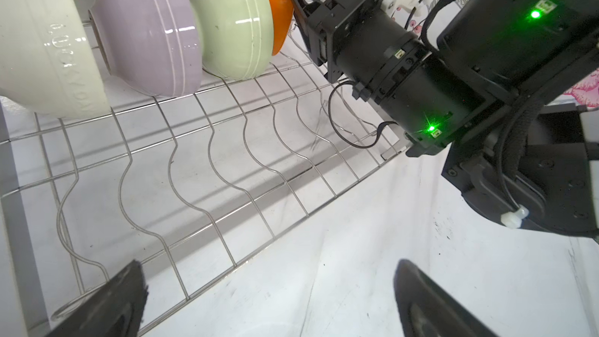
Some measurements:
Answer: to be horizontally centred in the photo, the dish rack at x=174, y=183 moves right.
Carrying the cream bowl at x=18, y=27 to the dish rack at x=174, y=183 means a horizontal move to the right in the frame.
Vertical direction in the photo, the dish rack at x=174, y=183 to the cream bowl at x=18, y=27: up.
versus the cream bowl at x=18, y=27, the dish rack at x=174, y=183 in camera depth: farther
